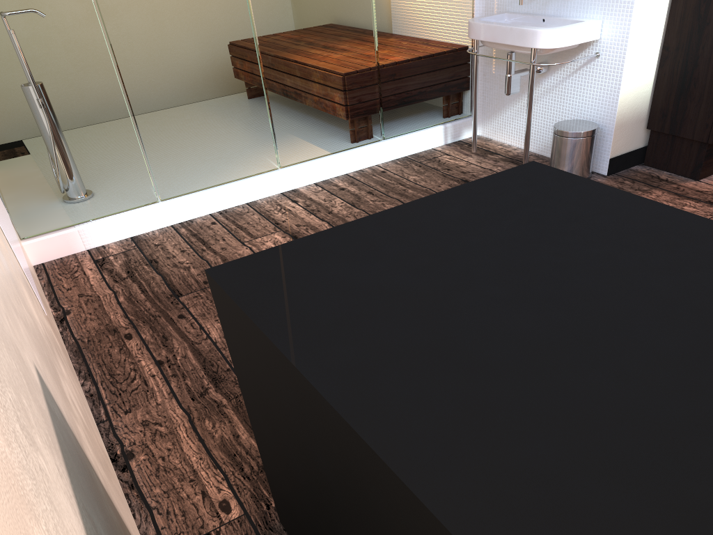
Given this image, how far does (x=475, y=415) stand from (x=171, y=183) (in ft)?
8.92

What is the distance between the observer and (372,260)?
1.07 meters

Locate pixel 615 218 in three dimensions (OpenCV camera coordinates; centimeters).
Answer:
(48, -14, 114)

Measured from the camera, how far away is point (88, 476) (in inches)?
40.8

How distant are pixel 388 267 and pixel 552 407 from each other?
40 centimetres

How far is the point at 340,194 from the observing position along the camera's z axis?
3.37 m

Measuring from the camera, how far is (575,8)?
10.1ft

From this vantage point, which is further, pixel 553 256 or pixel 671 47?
pixel 671 47

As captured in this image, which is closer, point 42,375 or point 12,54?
point 42,375

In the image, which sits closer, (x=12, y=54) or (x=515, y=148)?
(x=12, y=54)

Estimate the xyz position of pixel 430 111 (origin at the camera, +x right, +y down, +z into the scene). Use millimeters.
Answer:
(456, -1108, 3792)

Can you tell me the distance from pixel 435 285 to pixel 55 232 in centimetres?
251

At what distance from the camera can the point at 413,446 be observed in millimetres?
704

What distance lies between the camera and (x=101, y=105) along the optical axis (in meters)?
2.80

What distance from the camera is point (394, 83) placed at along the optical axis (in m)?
3.56

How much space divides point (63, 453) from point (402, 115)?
3.18 meters

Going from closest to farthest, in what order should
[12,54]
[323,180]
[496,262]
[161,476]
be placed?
[496,262]
[161,476]
[12,54]
[323,180]

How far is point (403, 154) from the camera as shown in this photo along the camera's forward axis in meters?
3.80

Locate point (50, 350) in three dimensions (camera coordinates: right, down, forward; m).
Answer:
(-0.75, 0.14, 1.51)

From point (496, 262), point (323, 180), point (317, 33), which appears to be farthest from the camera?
point (323, 180)

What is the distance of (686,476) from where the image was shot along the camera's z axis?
0.64 m

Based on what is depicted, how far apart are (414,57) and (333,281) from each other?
2891 mm

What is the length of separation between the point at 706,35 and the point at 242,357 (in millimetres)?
2811
